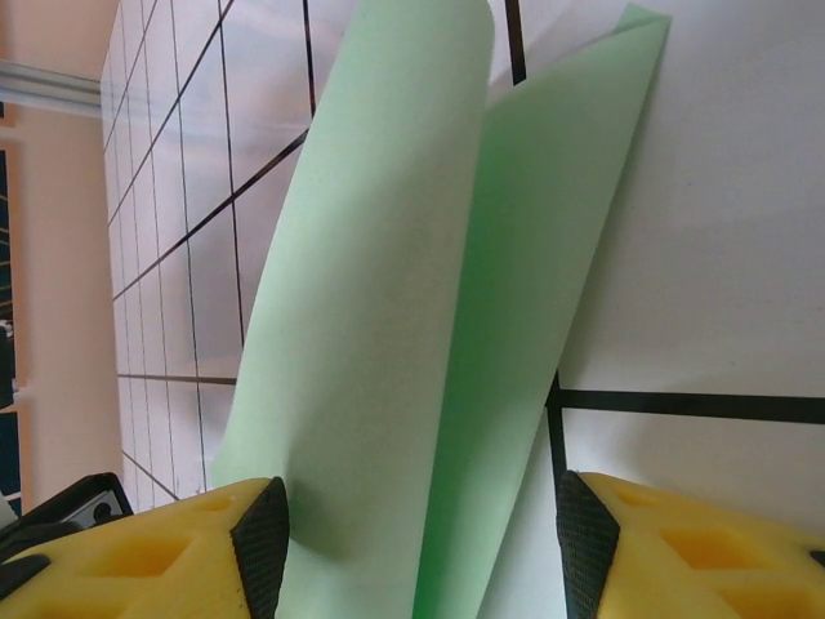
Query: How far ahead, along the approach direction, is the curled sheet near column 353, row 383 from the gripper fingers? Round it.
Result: Roughly 1 cm.
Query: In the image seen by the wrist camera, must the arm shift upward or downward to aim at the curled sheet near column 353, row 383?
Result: That's a move up.
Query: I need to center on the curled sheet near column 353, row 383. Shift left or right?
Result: Should be left.
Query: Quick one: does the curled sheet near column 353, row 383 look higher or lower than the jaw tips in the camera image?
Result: The curled sheet near column 353, row 383 is higher in the camera image.
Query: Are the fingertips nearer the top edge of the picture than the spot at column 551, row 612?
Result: Yes.
